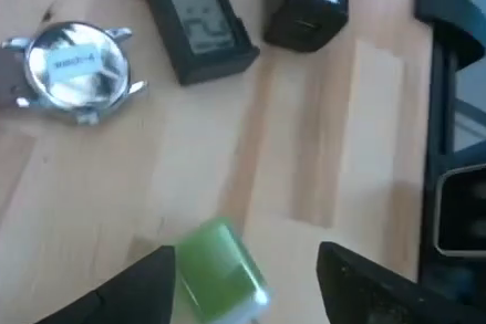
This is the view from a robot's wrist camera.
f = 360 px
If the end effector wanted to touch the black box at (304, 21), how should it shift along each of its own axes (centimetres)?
Right 2.7 centimetres, up 7.5 centimetres and forward 7.6 centimetres
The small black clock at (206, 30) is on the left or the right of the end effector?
Left
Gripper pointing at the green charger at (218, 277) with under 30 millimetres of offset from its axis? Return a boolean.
True
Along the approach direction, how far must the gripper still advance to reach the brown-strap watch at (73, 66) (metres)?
0.041 metres
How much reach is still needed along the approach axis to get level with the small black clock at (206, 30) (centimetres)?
6.9 centimetres
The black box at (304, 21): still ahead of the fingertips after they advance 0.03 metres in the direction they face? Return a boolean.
True
